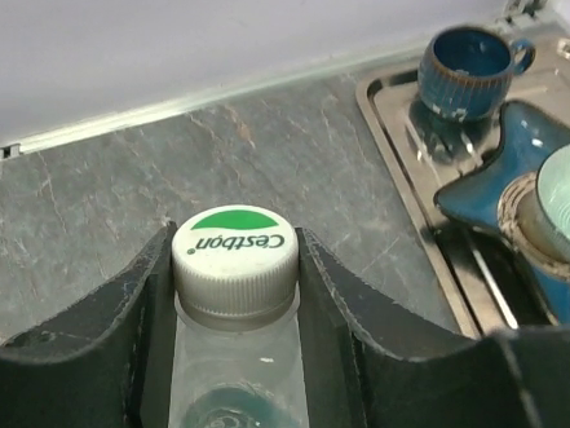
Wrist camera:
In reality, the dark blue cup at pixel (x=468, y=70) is 0.081 metres wide.
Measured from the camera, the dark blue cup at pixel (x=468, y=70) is 0.493 metres away.
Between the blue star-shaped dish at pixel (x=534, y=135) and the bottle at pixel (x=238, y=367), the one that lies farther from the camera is the blue star-shaped dish.
